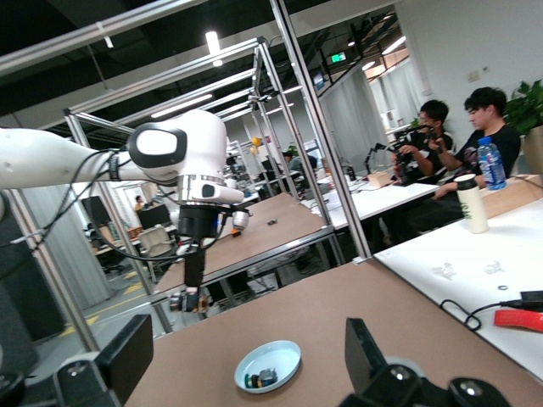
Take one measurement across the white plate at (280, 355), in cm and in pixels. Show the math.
True size ≈ 18.3 cm
Opposite edges: (236, 383), (299, 351)
Size in pixels = √((299 - 236)² + (383 - 351)²) = 71 px
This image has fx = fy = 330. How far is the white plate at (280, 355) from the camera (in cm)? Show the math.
Distance from the camera = focal length · true size / size in pixels = 330 · 18.3 / 71 = 85.1 cm
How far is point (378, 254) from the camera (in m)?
1.345
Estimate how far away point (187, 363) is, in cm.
105.3
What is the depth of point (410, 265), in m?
1.142
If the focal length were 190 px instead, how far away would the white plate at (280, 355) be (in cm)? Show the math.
Distance from the camera = focal length · true size / size in pixels = 190 · 18.3 / 71 = 49.0 cm
